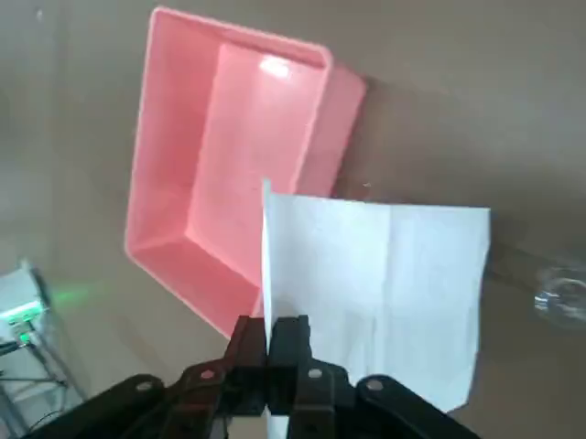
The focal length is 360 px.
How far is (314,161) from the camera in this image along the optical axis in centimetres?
33.8

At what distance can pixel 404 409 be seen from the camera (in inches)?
3.48

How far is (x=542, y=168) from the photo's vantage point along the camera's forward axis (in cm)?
30.2

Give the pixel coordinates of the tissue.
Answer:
(385, 284)

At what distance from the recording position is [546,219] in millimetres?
306

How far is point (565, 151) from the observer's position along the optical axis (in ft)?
0.955

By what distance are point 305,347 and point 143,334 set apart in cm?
68.6

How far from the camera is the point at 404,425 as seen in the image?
8.5 cm

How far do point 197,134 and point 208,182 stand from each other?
2.77 inches

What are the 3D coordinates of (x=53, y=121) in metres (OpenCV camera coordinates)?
(-0.530, -0.224, 0.767)

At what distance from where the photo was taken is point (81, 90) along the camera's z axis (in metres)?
0.686

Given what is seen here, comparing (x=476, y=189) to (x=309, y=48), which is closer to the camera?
(x=309, y=48)

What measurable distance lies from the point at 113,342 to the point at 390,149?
74.0cm

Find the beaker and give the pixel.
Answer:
(558, 297)

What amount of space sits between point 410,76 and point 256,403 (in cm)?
33.5

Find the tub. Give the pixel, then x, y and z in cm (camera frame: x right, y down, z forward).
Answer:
[229,136], at (-9.2, -12.0, 49.0)

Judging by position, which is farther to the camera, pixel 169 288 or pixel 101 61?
pixel 101 61

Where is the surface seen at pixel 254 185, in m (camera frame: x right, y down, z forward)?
(-0.056, -0.052, 0.480)

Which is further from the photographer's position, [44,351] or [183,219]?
[44,351]

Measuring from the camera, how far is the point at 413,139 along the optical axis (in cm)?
35.7
